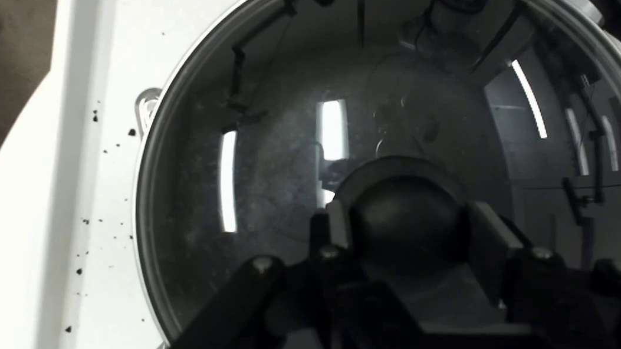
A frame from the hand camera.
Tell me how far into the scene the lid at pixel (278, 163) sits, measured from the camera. Its depth is about 8.2 in.
